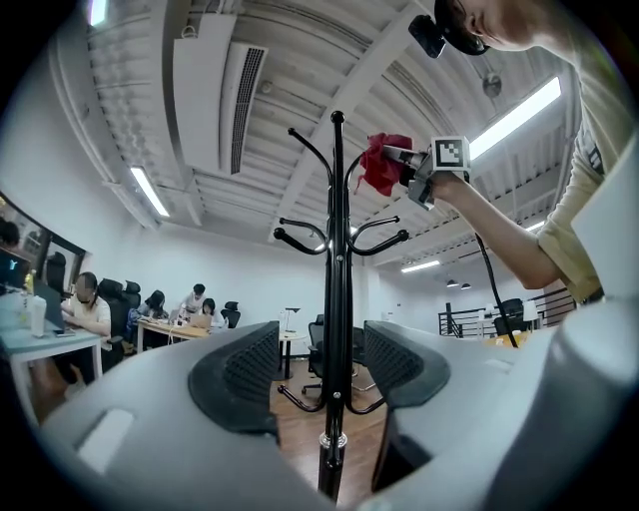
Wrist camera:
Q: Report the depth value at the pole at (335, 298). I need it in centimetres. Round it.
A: about 26 centimetres
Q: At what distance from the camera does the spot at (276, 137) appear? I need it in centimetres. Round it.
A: about 144 centimetres
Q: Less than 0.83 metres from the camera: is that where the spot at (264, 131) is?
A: no
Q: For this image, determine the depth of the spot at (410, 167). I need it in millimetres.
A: about 283 millimetres
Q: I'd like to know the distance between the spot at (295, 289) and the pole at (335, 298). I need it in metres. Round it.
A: about 3.23 metres
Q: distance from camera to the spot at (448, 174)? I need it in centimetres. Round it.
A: about 22 centimetres
